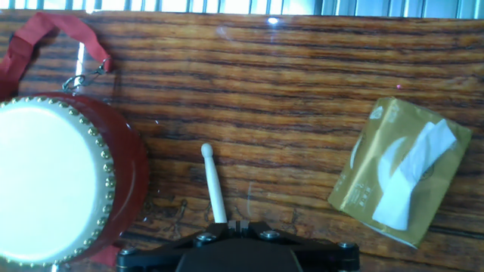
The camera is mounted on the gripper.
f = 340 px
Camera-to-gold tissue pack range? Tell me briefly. About 34.0cm from the camera.
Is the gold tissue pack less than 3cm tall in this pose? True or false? False.
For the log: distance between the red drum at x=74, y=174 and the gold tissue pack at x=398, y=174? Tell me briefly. Roughly 31.2cm in a straight line.
